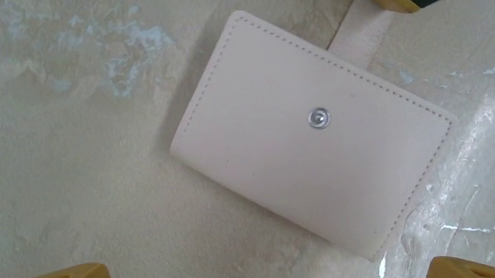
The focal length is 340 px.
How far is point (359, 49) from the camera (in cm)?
17.2
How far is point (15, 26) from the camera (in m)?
0.178
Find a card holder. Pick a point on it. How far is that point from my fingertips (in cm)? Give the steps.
Where the fingertips would meet: at (265, 274), depth ≈ 9.4 cm
Card holder: at (310, 153), depth ≈ 14.4 cm
Ahead = object depth − fingertip depth = 14.4 − 9.4 = 5.0 cm
Right of the fingertips ≈ 1.9 cm
Down from the fingertips ≈ -3.3 cm
Distance = √(ahead² + right² + down²) = √(5.0² + 1.9² + (-3.3)²) = 6.3 cm
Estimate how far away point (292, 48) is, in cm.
14.1
